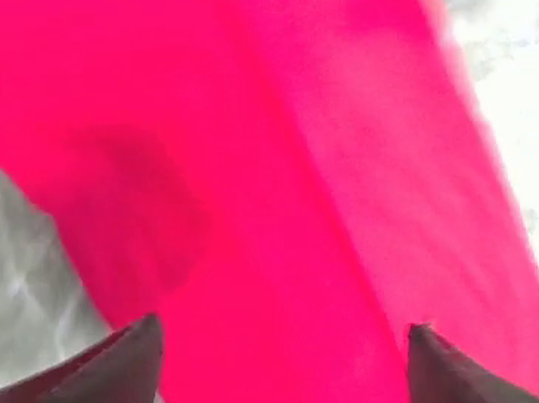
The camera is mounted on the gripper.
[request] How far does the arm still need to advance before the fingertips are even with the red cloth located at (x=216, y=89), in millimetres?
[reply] 113 mm.
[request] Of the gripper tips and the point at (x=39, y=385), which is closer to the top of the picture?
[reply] The gripper tips.
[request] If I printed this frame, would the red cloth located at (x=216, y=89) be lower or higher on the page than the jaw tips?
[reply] Higher.
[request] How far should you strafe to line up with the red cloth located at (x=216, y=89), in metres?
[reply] Left: 0.030 m.
